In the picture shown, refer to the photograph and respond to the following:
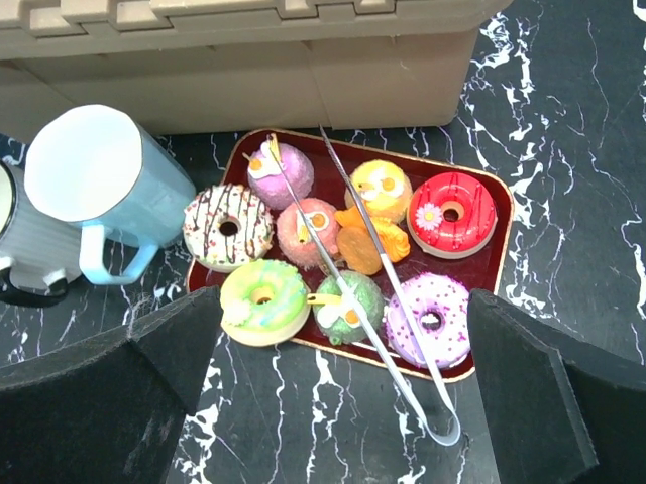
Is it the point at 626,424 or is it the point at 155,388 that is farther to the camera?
the point at 155,388

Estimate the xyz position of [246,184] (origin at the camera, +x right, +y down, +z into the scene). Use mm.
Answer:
(-66, -51, 396)

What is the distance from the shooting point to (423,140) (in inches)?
14.96

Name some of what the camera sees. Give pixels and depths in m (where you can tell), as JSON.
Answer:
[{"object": "red donut", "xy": [452, 212], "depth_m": 0.340}, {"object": "tray", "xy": [499, 251], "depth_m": 0.327}, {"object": "chocolate sprinkled donut", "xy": [229, 227], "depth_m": 0.375}, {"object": "green donut", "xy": [261, 297], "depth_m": 0.338}, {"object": "purple donut", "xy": [429, 321]}]

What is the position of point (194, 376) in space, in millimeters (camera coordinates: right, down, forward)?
(-37, 40, 132)

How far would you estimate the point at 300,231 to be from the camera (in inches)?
13.21

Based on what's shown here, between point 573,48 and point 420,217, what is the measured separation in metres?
0.226

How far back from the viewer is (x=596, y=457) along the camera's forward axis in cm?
6.4

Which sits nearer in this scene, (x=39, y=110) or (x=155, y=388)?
(x=155, y=388)

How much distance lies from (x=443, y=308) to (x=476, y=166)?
133 millimetres

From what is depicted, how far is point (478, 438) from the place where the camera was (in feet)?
1.017

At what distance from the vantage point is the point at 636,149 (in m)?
0.342

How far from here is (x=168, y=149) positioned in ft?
1.393

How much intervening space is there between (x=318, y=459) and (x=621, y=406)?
30.8 cm

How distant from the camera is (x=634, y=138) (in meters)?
0.345

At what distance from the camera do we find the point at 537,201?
34.7 centimetres

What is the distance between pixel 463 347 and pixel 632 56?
30.4 centimetres
